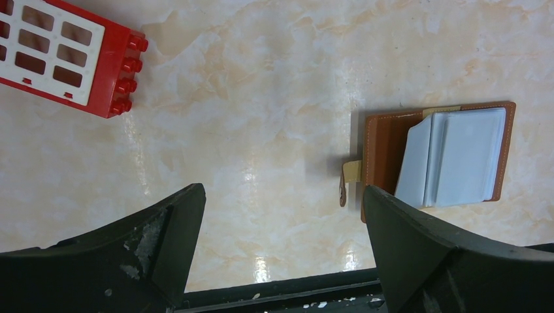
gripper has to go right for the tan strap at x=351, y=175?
Yes

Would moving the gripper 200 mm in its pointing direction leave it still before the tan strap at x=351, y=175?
No

